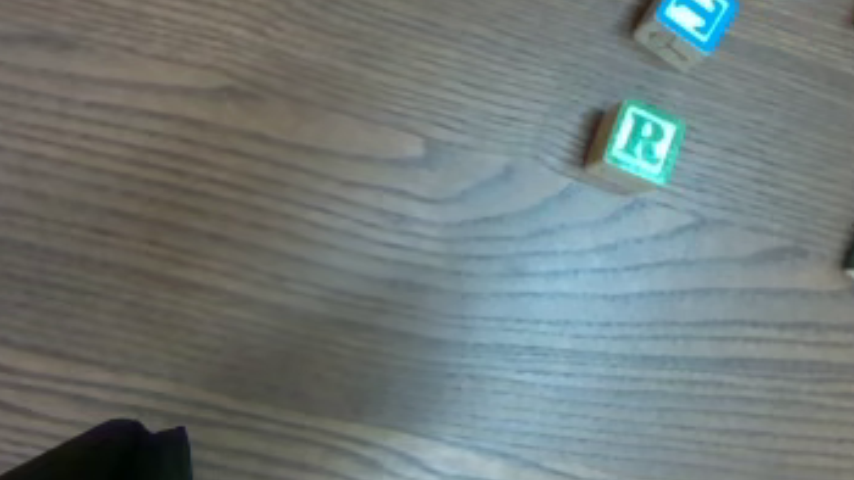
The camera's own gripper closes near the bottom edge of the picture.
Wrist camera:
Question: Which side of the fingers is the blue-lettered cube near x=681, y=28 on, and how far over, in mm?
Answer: 61 mm right to line up with the blue-lettered cube near x=681, y=28.

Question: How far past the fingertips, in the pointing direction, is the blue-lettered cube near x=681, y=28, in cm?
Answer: 27 cm forward.

